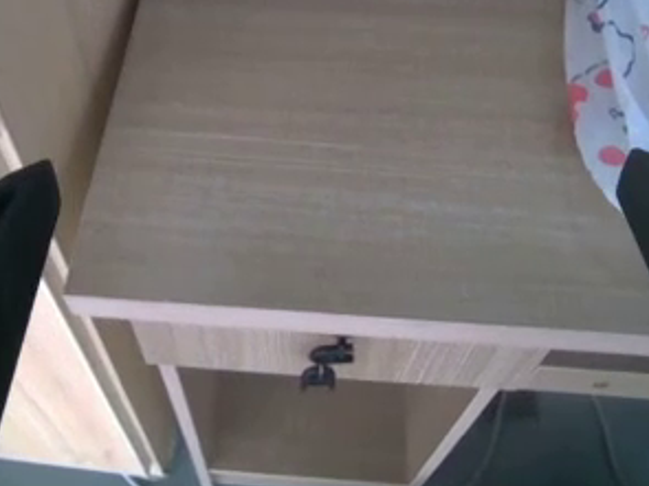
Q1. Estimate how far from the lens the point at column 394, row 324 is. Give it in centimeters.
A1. Close to 45 centimeters.

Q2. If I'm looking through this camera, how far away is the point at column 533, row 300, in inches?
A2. 18 inches from the camera.

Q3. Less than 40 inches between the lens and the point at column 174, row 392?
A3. Yes

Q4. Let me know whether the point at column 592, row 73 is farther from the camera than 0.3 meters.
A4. Yes

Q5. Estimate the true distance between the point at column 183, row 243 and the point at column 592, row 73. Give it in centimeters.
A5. 30 centimeters

